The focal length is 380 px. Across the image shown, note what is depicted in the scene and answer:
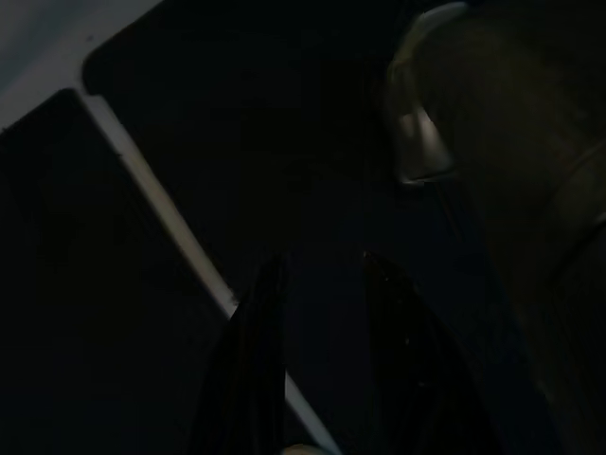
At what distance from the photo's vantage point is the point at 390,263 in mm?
94

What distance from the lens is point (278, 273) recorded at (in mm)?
98

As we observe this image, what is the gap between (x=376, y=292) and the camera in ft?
0.300

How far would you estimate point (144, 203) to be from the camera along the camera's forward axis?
0.508 m

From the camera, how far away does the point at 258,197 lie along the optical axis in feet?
1.598

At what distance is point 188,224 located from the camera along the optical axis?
502 mm

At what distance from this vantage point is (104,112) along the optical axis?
20.14 inches

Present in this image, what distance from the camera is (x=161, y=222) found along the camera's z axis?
1.656 feet

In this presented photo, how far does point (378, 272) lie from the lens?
3.63 inches
